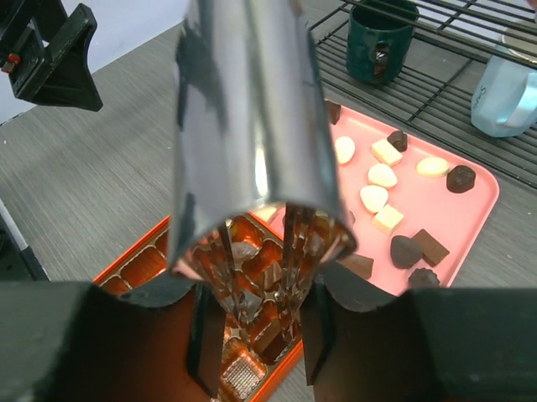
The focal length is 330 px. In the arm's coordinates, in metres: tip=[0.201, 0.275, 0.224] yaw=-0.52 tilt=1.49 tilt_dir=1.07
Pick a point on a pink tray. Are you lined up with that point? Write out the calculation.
Pink tray: at (454, 218)
Going straight down, the gripper lands at: (263, 240)
Offset right in the image ~ 0.186 m
Offset up in the image ~ 0.125 m
Image right, in the arm's axes = (cos(yaw), sin(yaw)) = (cos(-0.52), sin(-0.52)) = (0.868, -0.497)
Image up, in the arm's axes = (-sin(yaw), cos(yaw)) = (0.497, 0.868)
Move = offset right * image right + offset up * image up = 0.186 * (0.868, -0.497) + 0.125 * (0.497, 0.868) = (0.224, 0.016) m
Goal = tip + move = (0.201, 0.275) + (0.224, 0.016) = (0.425, 0.291) m
Length of the move = sqrt(0.224**2 + 0.016**2) = 0.225 m
Lined up (within 0.02 m)? 0.225 >= 0.02, so no
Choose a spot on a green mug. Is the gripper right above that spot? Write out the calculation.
Green mug: at (379, 39)
Going straight down, the gripper lands at: (263, 240)
Offset right in the image ~ 0.127 m
Offset up in the image ~ 0.334 m
Image right, in the arm's axes = (cos(yaw), sin(yaw)) = (cos(-0.52), sin(-0.52)) = (0.868, -0.497)
Image up, in the arm's axes = (-sin(yaw), cos(yaw)) = (0.497, 0.868)
Move = offset right * image right + offset up * image up = 0.127 * (0.868, -0.497) + 0.334 * (0.497, 0.868) = (0.276, 0.227) m
Goal = tip + move = (0.201, 0.275) + (0.276, 0.227) = (0.477, 0.502) m
Length of the move = sqrt(0.276**2 + 0.227**2) = 0.357 m
Lined up (within 0.02 m)? 0.357 >= 0.02, so no
